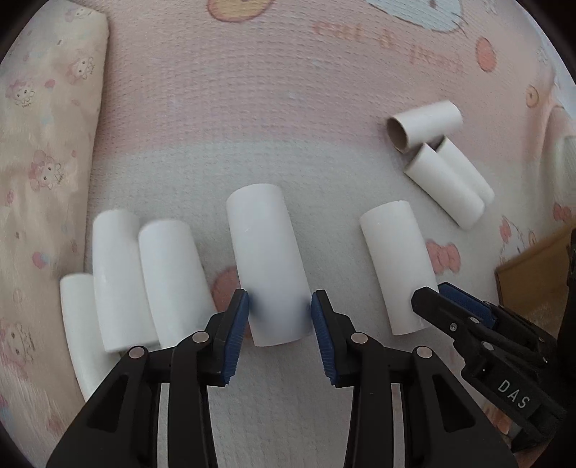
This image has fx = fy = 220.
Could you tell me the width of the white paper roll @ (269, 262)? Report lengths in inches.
around 1.6 inches
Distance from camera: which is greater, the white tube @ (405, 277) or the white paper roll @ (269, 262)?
the white tube
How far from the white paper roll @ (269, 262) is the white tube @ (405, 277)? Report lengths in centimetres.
around 10.4 centimetres
